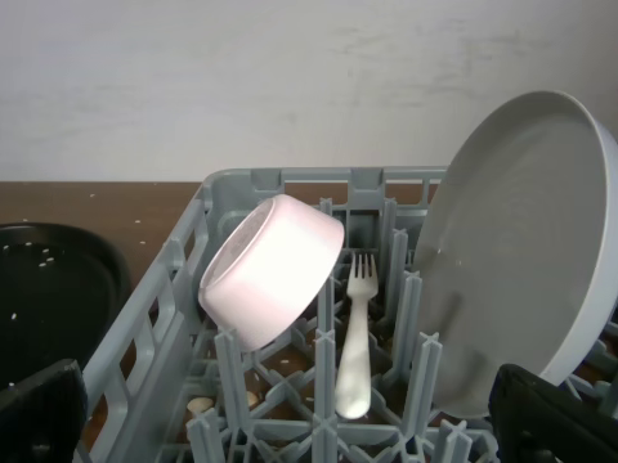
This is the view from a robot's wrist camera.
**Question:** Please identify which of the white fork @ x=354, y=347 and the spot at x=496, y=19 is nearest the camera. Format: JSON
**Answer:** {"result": "white fork @ x=354, y=347"}

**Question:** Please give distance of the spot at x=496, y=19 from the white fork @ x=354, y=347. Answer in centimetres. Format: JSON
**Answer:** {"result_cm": 44.9}

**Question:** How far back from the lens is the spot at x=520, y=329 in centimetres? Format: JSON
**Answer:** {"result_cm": 22.7}

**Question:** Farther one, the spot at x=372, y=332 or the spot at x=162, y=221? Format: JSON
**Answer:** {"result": "spot at x=162, y=221"}

